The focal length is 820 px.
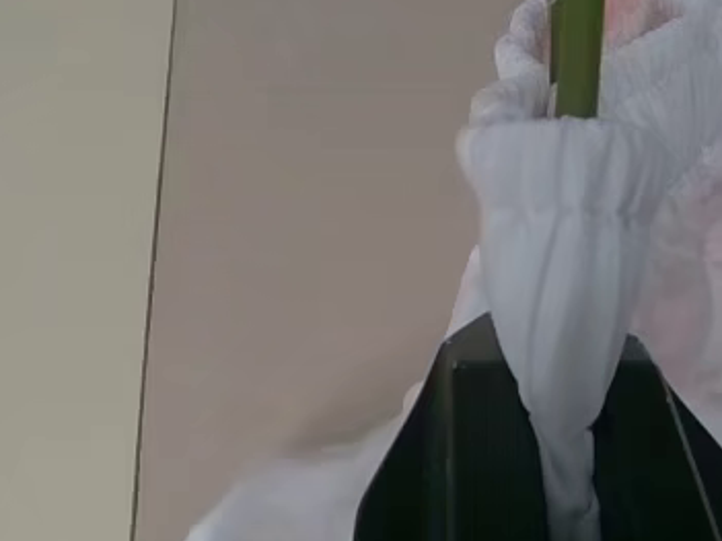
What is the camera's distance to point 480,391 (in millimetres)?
67

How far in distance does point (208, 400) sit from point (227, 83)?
11.9 centimetres

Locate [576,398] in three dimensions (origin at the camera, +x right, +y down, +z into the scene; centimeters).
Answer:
(1.8, 1.1, 6.5)

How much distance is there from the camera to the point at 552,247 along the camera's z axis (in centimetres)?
6.5

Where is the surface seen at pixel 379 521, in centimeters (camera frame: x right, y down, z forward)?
(0.1, 1.9, 6.2)

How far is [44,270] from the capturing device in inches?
12.00

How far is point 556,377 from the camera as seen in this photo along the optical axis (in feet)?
0.213

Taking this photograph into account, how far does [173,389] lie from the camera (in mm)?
255

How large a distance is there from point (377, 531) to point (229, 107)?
0.822 feet

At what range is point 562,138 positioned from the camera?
63 mm

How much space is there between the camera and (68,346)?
0.934 ft

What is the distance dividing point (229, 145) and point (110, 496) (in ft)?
0.399

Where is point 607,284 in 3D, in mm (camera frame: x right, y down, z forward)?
(20, 1, 64)

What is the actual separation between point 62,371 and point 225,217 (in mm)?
76

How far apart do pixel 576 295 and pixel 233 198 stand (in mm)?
221

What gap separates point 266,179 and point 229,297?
0.136 ft

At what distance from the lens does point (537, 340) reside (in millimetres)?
66

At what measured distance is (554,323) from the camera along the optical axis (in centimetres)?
6.5
